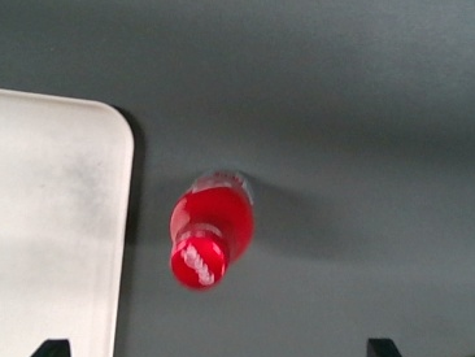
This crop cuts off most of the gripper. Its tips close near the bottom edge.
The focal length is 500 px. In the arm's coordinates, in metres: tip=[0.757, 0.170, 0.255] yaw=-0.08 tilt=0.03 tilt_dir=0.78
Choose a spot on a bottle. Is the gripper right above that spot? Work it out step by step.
Bottle: pixel (210, 222)
Where the gripper would land: (221, 272)
Gap right in the image ≈ -0.006 m
Gap up in the image ≈ 0.018 m
Image right, in the arm's axes = (cos(yaw), sin(yaw)) = (cos(-0.08), sin(-0.08)) = (0.997, -0.080)
Image up, in the arm's axes = (-sin(yaw), cos(yaw)) = (0.080, 0.997)
Move = gap right × image right + gap up × image up = -0.006 × (0.997, -0.080) + 0.018 × (0.080, 0.997) = (-0.005, 0.018) m
Goal = tip + move = (0.757, 0.170) + (-0.005, 0.018) = (0.752, 0.188) m
Length of the move = √((-0.005)² + 0.018²) = 0.019 m
Lined up (within 0.02 m)? 0.019 < 0.02, so yes
